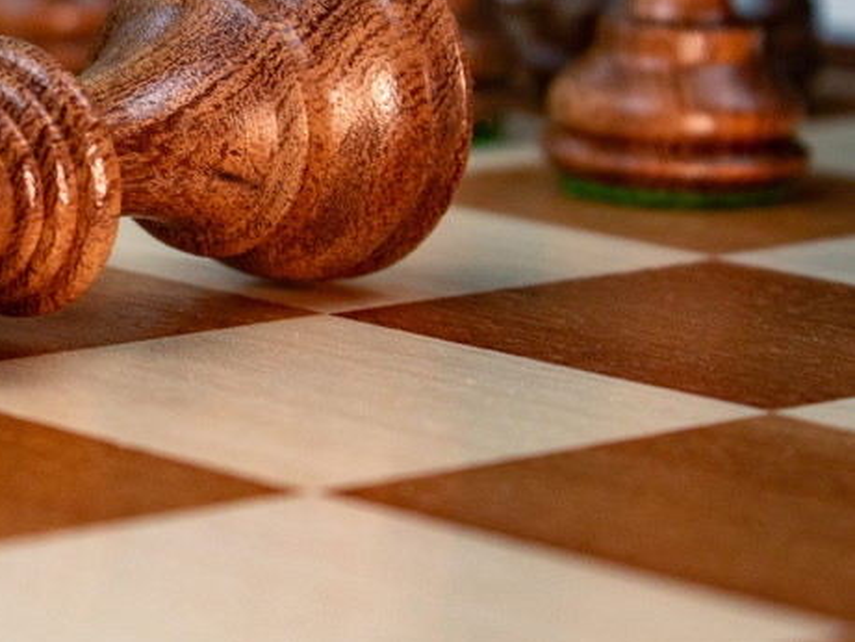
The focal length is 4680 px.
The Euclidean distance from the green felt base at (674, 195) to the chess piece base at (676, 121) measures 9 mm.
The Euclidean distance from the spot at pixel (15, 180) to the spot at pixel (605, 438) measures 58 mm.
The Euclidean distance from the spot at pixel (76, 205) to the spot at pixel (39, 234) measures 4 mm.
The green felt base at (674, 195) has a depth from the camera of 522 mm.
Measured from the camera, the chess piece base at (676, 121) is 520 mm away.
